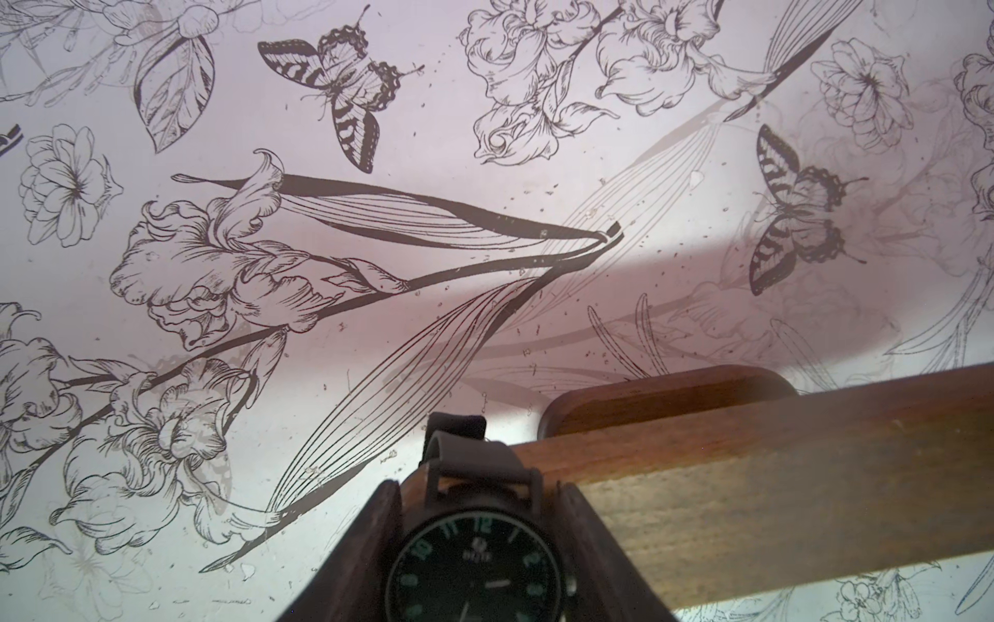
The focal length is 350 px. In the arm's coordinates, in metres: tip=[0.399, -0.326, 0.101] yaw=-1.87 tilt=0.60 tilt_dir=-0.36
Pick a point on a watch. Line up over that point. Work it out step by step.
Watch: at (474, 566)
Where the gripper would land: (481, 502)
Gap right in the image ≈ -0.002 m
Gap up in the image ≈ -0.004 m
Image right, in the arm's axes = (cos(yaw), sin(yaw)) = (cos(-1.87), sin(-1.87)) = (-0.295, -0.956)
Image up, in the arm's axes = (-sin(yaw), cos(yaw)) = (0.956, -0.295)
Move = gap right * image right + gap up * image up = -0.002 * (-0.295, -0.956) + (-0.004) * (0.956, -0.295) = (-0.003, 0.003) m
Goal = tip + move = (0.399, -0.326) + (-0.003, 0.003) = (0.396, -0.323) m
Distance to move = sqrt((-0.003)^2 + 0.003^2) = 0.004 m
Lined up to begin with (within 0.02 m)? 0.004 < 0.02, so yes
